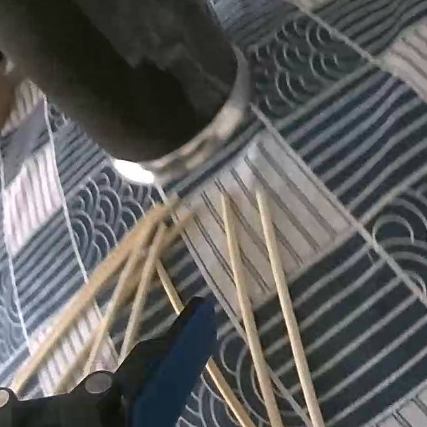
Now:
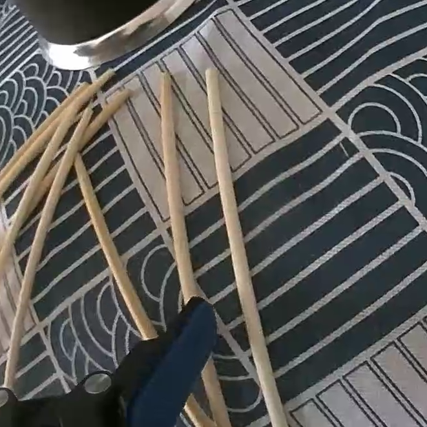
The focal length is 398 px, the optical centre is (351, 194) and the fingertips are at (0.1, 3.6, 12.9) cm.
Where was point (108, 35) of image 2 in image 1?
[169, 156]
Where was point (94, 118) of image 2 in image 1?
[169, 231]
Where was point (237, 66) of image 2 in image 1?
[281, 187]
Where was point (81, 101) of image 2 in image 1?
[156, 218]
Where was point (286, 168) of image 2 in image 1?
[326, 272]
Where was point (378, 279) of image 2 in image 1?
[399, 354]
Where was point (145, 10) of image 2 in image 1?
[197, 134]
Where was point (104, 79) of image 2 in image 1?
[174, 200]
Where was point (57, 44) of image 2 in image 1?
[123, 160]
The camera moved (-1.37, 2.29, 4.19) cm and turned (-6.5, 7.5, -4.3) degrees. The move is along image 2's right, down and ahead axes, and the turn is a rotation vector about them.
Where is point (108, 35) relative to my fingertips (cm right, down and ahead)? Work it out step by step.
In image 1: (169, 156)
Lens distortion: too large to triangulate
Depth ~ 15.3 cm
Right of the camera ~ -11.6 cm
Down from the camera ~ -7.6 cm
From the fingertips = (right, down, depth) - fingertips = (-11.6, -7.6, 15.3) - (0.1, 3.6, 12.9) = (-11.7, -11.2, 2.4) cm
Between the fingers? no
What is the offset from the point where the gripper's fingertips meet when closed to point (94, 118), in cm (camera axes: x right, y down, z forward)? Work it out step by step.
In image 1: (169, 231)
Lens distortion: too large to triangulate
Depth ~ 14.5 cm
Right of the camera ~ -11.2 cm
Down from the camera ~ -3.3 cm
From the fingertips = (right, down, depth) - fingertips = (-11.2, -3.3, 14.5) - (0.1, 3.6, 12.9) = (-11.3, -6.9, 1.6) cm
Between the fingers? no
